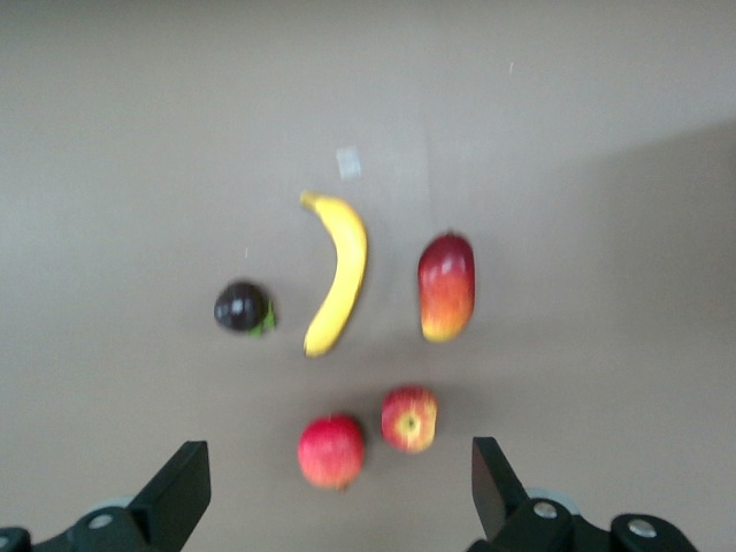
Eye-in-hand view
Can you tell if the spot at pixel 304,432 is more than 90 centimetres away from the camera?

no

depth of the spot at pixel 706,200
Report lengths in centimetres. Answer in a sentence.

Along the camera's viewing axis, the spot at pixel 706,200 is 50.5 centimetres out.

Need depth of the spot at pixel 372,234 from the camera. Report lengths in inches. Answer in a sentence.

The spot at pixel 372,234 sits 20.9 inches from the camera.

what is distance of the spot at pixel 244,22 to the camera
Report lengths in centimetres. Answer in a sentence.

From the viewpoint of this photo, the spot at pixel 244,22 is 51.5 centimetres away.

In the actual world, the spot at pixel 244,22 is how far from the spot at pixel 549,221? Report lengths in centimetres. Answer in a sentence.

A string stretched from the spot at pixel 244,22 to the spot at pixel 549,221 would measure 42.4 centimetres.

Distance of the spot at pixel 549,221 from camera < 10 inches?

no

